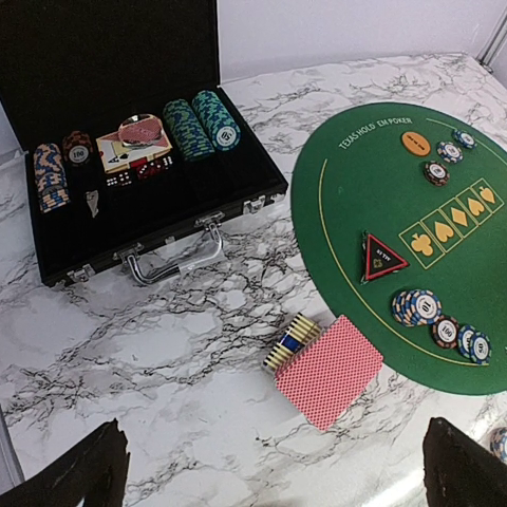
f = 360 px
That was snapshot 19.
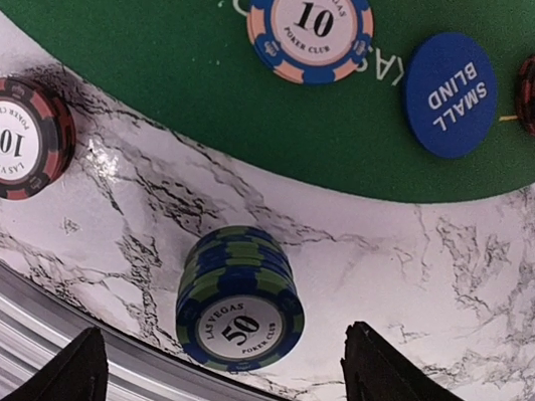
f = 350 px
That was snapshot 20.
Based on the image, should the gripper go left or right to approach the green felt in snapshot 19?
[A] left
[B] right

[B] right

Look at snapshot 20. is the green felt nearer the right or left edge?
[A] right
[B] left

[B] left

